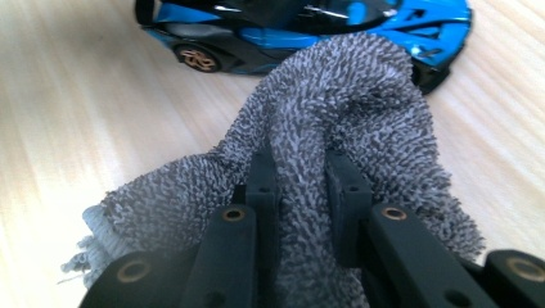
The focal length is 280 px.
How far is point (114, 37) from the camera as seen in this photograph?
0.17 m

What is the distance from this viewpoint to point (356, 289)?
0.236ft

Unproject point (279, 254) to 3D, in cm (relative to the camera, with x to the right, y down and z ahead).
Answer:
(0.2, 2.7, 7.3)

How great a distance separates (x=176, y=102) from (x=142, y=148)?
0.03 metres

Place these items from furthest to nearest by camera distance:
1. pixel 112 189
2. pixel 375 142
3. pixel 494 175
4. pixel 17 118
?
pixel 17 118 → pixel 112 189 → pixel 494 175 → pixel 375 142

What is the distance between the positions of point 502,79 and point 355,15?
0.07m

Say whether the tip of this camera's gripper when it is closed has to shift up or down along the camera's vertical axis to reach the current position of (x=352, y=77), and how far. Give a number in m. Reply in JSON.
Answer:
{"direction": "up", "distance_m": 0.030}

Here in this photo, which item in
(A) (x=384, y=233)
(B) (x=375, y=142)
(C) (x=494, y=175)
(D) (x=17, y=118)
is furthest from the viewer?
(D) (x=17, y=118)

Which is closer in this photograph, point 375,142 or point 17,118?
point 375,142

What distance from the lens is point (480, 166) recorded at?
11.5 centimetres

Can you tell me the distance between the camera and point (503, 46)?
12.9cm

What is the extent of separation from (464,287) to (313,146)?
0.05m

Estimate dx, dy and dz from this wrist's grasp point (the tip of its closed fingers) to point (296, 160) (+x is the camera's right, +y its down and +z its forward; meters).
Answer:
(-0.002, -0.005, -0.033)

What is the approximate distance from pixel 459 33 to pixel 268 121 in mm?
91

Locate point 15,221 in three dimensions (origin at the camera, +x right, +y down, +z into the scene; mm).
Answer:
(-130, 35, 141)

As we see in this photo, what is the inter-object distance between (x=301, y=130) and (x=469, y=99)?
91 millimetres

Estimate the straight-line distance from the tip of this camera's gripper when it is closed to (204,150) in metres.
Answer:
0.05

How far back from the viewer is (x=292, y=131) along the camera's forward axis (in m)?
0.08

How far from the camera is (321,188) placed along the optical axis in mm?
78

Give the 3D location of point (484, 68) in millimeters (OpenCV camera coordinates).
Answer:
(98, -39, 127)

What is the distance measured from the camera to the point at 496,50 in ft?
0.42

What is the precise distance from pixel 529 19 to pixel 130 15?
0.22m

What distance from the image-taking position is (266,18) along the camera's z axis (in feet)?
0.36

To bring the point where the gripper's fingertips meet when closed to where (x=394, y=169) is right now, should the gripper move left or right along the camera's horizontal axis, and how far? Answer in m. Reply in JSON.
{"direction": "right", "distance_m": 0.026}

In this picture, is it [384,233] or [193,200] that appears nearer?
[384,233]

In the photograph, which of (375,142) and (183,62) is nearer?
(375,142)

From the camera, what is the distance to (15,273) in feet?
0.43
